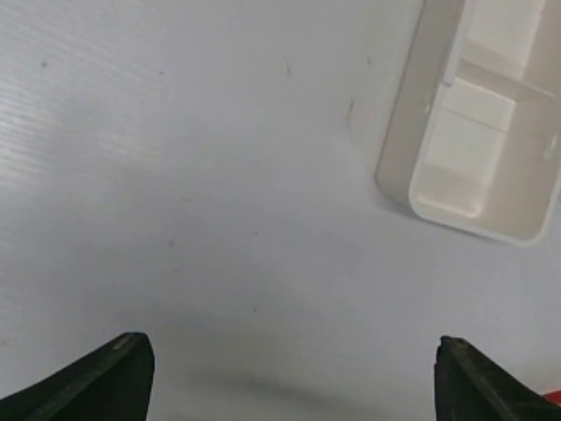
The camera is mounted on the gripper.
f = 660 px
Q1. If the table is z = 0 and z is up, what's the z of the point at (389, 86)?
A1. Measured up from the table, the point at (389, 86) is at 0.0 inches.

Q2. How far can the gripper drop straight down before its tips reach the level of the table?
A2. The fingertips are 9.5 inches off the table.

